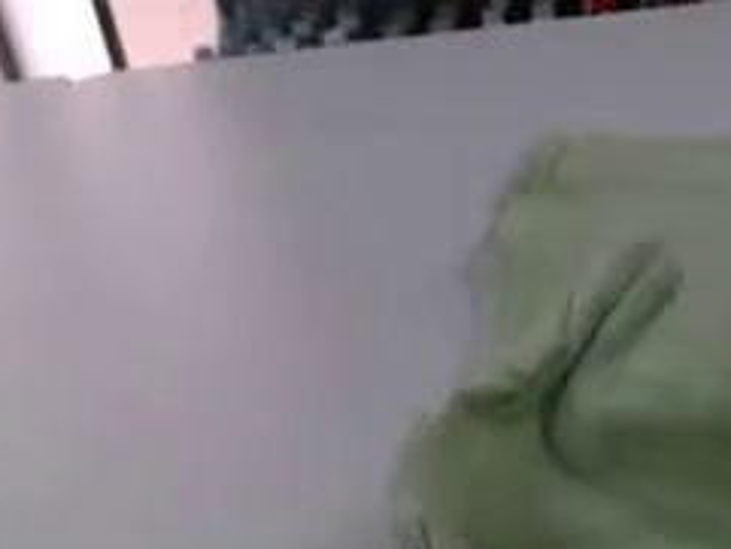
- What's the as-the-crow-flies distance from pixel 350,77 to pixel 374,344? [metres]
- 0.297 metres
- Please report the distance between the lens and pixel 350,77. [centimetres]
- 63.3 centimetres
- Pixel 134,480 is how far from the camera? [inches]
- 13.1 inches
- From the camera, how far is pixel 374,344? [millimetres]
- 376 millimetres
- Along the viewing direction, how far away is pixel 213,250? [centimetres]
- 46.9 centimetres
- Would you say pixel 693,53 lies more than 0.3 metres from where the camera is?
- Yes
